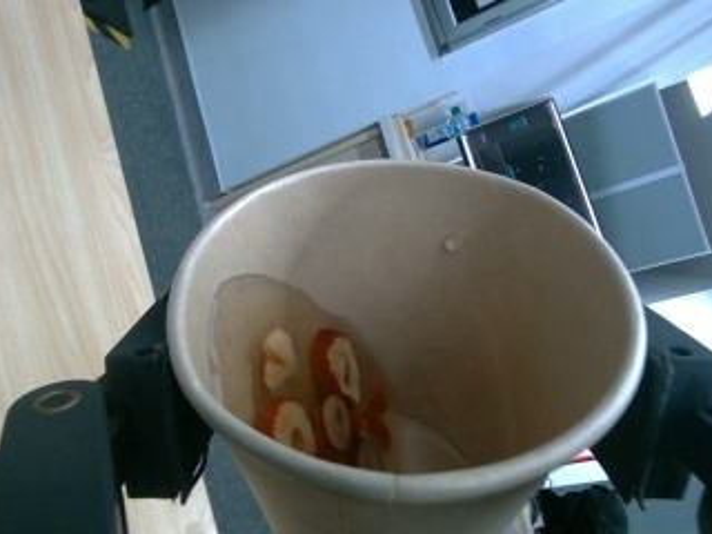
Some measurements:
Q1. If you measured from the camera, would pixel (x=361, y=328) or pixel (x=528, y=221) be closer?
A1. Pixel (x=528, y=221)

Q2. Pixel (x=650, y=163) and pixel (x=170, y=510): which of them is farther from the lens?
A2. Pixel (x=650, y=163)

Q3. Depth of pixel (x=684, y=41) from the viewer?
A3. Roughly 148.2 cm

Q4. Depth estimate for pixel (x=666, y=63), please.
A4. Roughly 162.6 cm

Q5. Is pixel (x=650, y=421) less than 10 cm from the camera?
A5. Yes

